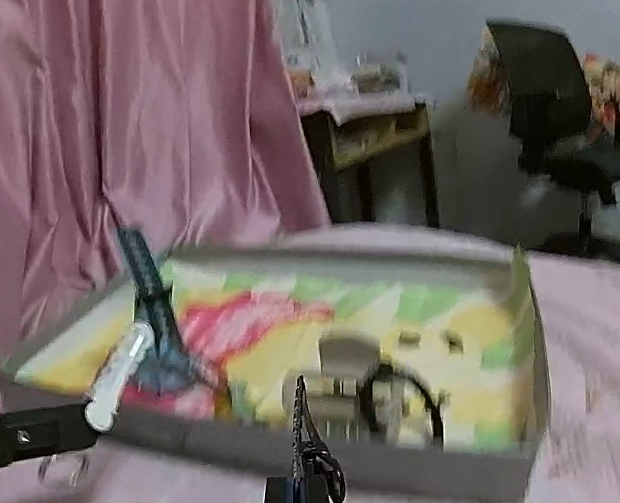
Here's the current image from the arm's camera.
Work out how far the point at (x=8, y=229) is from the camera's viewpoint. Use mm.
612 millimetres.
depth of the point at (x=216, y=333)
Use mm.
415 millimetres.
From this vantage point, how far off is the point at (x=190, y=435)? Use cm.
26.1 centimetres.
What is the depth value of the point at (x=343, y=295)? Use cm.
46.4 centimetres.
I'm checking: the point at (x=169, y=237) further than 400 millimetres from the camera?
Yep.
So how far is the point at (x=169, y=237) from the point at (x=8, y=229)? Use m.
0.378 metres.
